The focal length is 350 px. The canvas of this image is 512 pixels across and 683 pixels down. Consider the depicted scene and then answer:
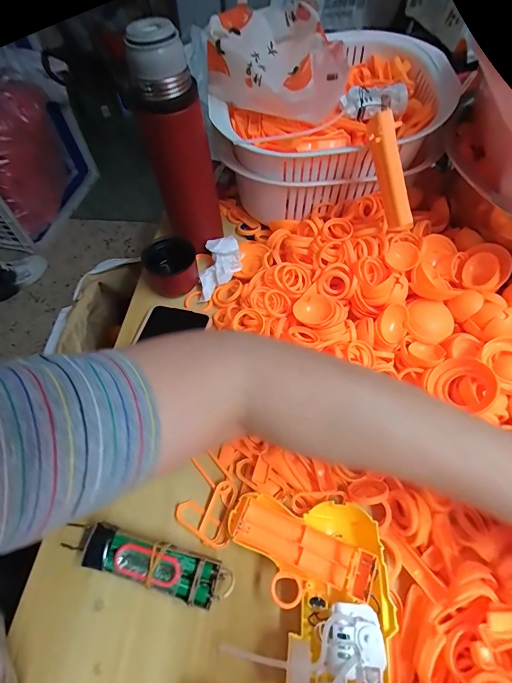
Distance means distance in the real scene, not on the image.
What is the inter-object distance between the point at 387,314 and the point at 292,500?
0.21m

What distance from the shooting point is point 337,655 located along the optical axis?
0.23m

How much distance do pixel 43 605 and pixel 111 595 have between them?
0.06 meters

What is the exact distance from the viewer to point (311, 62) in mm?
350

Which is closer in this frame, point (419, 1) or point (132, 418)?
point (132, 418)

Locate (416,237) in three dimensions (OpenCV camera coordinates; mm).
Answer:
(186, -120, 402)

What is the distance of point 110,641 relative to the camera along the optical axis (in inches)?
10.64

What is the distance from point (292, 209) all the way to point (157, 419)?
36.0cm

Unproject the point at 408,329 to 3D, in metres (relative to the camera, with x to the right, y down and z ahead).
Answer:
(0.167, -0.013, 0.381)

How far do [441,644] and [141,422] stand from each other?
0.26 m

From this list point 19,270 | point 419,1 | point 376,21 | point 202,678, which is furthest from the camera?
point 19,270

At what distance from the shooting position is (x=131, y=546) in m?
0.28

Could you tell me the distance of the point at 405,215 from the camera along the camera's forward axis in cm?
35.7

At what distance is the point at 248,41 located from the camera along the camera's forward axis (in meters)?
0.37

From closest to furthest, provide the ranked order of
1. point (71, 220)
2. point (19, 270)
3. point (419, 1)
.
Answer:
point (419, 1) → point (19, 270) → point (71, 220)

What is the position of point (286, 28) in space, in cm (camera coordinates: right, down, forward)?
(3.5, -36.1, 40.0)

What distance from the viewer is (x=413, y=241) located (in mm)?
405

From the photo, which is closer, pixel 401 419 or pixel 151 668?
pixel 401 419

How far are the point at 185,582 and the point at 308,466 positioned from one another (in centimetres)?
13.6

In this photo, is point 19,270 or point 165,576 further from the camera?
point 19,270

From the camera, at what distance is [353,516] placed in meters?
0.30

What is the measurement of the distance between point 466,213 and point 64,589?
1.897 feet

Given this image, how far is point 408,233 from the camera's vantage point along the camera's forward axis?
0.41 metres
